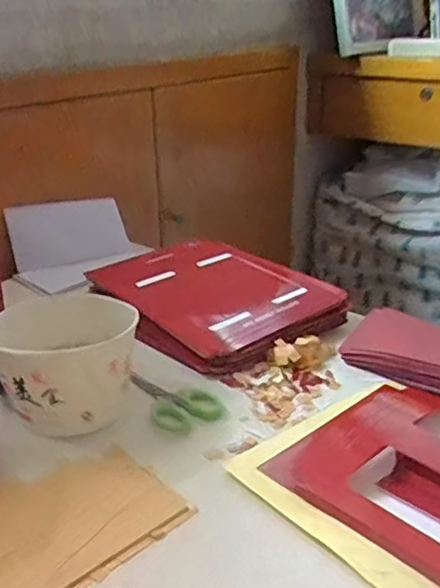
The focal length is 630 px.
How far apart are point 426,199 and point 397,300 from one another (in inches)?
9.19

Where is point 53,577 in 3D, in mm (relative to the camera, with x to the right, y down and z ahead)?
(-115, 196, 414)

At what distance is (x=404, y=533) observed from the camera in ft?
1.409

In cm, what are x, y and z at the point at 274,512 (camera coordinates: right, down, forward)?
(4.2, 16.8, 46.6)

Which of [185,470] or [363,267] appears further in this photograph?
[363,267]

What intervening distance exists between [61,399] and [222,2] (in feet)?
3.048

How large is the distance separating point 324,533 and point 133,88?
2.630 ft

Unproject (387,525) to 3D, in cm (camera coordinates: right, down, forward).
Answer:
(12.1, 16.7, 43.6)

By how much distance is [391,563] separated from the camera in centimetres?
42.0

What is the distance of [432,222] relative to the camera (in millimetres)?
1410

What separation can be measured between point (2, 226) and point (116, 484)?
1.696 ft

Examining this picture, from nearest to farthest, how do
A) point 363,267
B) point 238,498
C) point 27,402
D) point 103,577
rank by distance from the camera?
point 103,577 → point 238,498 → point 27,402 → point 363,267

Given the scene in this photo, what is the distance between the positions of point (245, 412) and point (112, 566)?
0.213 metres

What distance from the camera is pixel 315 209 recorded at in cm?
154.3

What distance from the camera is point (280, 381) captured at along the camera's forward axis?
63.8cm

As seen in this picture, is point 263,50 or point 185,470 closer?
point 185,470

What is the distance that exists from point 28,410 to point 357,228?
1.091 metres

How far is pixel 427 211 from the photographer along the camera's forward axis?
1419mm

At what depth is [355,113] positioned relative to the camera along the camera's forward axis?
56.72 inches

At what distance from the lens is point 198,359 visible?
67.1 cm

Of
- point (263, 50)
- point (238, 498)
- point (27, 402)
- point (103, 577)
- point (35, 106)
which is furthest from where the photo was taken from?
point (263, 50)

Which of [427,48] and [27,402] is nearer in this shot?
[27,402]

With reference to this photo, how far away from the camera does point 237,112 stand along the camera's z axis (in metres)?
1.367
